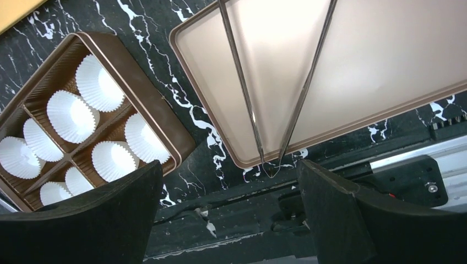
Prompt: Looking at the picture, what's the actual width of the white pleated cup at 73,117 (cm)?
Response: Just about 7.6 cm.

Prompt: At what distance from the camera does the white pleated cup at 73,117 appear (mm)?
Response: 343 mm, roughly.

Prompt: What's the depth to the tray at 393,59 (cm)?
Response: It's 25.6 cm away.

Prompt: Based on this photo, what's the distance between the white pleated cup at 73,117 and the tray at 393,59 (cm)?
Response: Just about 41.9 cm.

